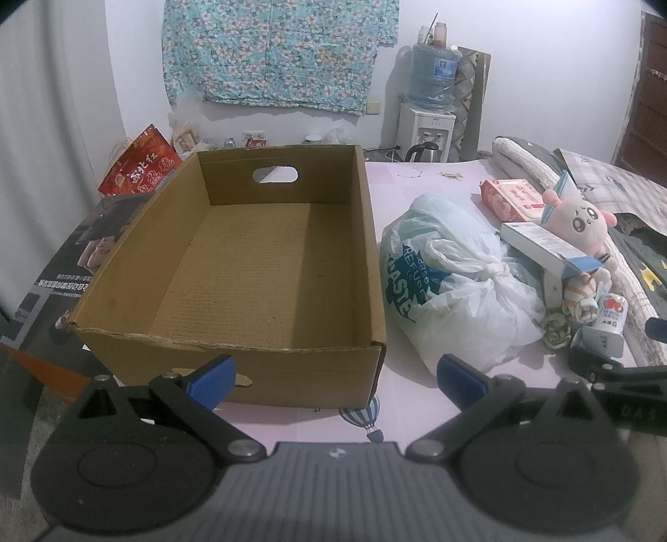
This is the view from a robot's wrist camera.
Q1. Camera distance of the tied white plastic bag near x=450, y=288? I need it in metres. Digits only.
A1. 0.285

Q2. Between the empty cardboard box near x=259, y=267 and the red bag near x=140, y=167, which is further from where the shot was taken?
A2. red bag

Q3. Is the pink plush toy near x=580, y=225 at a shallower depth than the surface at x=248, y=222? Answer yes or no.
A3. yes

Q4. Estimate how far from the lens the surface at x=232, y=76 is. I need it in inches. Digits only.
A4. 54.1

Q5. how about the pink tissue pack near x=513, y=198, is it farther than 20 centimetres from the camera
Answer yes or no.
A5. yes

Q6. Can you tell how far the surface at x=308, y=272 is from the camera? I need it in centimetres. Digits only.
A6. 40.2

